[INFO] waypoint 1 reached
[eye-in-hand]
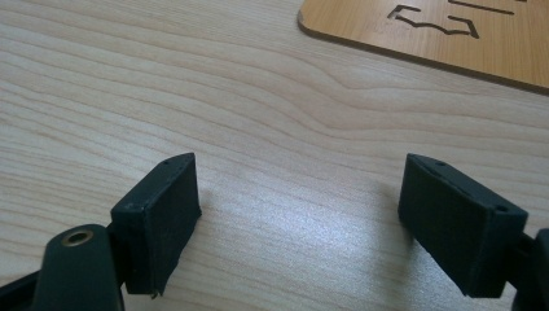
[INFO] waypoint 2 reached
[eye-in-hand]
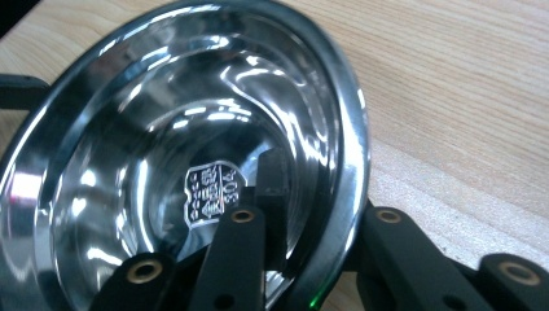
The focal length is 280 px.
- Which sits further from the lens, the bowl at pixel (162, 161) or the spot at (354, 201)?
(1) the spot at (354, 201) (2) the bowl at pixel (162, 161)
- 2
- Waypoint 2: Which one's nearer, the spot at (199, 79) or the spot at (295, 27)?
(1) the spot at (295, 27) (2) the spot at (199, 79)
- 1
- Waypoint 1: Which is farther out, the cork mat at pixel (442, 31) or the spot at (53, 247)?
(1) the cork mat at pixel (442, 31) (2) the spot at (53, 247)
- 1
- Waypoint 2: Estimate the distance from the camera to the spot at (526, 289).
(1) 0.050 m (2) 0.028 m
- 1
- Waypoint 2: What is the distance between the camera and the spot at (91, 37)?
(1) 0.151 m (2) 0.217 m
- 2
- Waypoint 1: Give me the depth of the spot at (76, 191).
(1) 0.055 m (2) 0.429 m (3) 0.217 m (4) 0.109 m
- 4
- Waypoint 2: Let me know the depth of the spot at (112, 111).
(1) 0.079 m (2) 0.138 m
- 2
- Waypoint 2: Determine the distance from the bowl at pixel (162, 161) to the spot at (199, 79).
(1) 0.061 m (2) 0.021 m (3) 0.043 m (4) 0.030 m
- 3
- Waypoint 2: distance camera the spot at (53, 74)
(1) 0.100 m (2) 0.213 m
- 2
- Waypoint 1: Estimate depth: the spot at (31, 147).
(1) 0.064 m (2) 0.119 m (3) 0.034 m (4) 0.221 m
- 2
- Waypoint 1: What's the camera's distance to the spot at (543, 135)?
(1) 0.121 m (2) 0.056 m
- 1
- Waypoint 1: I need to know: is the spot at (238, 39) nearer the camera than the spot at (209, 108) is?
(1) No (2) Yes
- 1
